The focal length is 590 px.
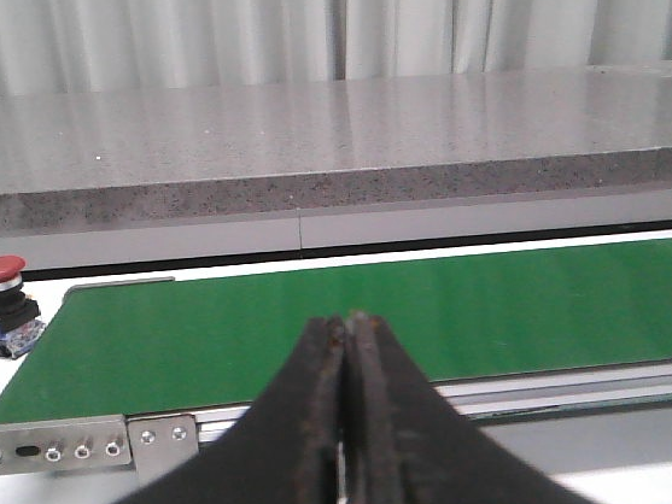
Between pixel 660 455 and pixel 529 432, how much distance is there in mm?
72

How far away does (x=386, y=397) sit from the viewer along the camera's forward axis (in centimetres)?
8.5

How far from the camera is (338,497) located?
0.086 meters

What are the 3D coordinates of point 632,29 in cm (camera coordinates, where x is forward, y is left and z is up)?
(106.8, -54.5, 40.9)

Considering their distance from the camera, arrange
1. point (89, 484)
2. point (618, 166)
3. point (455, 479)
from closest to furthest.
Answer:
point (455, 479) < point (89, 484) < point (618, 166)

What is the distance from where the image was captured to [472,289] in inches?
15.95

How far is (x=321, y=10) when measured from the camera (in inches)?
39.25

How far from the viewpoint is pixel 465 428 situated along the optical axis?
7.8cm

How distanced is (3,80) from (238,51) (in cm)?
40.7

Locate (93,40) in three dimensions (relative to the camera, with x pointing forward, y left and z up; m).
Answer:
(0.999, 0.411, 0.359)

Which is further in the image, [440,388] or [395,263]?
[395,263]

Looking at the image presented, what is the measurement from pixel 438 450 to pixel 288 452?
1.8cm

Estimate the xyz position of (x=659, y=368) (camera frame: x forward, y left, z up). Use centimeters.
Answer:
(31.4, -17.0, -6.1)

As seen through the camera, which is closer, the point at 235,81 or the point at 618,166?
the point at 618,166

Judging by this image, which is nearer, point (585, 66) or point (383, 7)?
point (383, 7)

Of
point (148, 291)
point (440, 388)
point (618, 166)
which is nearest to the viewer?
point (440, 388)

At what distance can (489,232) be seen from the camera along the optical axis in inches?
25.08

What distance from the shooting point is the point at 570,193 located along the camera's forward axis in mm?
612

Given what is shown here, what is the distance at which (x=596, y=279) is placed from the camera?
0.405 metres

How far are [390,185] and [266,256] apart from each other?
15.6cm

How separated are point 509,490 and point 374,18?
104.8cm

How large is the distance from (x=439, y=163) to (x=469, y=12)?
566 millimetres

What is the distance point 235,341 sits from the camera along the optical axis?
0.368m
